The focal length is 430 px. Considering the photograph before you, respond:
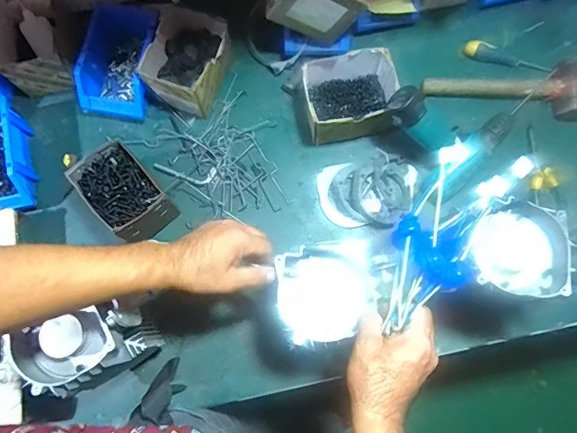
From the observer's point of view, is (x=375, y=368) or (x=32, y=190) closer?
(x=375, y=368)

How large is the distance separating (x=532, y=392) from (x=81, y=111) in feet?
4.797

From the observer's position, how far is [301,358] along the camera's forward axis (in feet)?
2.269

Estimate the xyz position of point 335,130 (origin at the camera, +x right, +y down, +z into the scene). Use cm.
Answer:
(8.2, -15.1, 76.2)

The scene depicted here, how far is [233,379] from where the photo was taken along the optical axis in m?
0.690

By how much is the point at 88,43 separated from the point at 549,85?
0.799m

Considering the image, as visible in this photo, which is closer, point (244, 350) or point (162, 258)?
point (162, 258)

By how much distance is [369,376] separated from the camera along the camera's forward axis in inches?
16.72

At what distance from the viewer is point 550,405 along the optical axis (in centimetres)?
133.1

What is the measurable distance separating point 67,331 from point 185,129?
0.387m

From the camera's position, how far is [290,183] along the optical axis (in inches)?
30.09

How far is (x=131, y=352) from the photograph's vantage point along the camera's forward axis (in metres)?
0.575

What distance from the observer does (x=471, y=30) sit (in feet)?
2.634

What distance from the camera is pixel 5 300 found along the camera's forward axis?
36.4cm

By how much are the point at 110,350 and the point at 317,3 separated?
569mm

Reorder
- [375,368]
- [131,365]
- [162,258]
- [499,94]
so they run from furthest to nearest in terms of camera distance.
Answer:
[499,94] → [131,365] → [162,258] → [375,368]

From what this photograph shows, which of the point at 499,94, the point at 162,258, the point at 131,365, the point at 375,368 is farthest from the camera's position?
the point at 499,94

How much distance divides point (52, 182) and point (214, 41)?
38.3 cm

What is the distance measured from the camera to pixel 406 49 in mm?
801

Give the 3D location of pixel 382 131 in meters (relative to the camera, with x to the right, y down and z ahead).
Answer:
(0.164, -0.148, 0.754)

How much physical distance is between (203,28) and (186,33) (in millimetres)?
31

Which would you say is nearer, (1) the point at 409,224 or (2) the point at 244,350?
(1) the point at 409,224

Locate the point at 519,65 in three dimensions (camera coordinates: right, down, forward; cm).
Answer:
(42.2, -27.5, 79.1)
